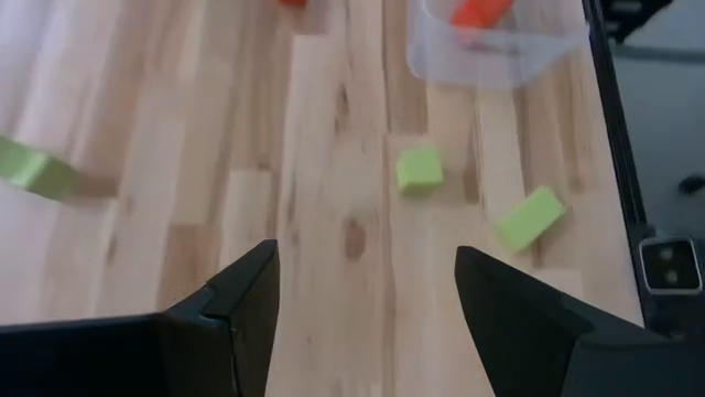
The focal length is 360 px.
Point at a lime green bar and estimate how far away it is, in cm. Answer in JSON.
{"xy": [35, 171], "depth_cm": 26.5}
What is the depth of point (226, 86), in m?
0.330
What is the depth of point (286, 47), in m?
0.347
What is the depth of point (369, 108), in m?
0.337
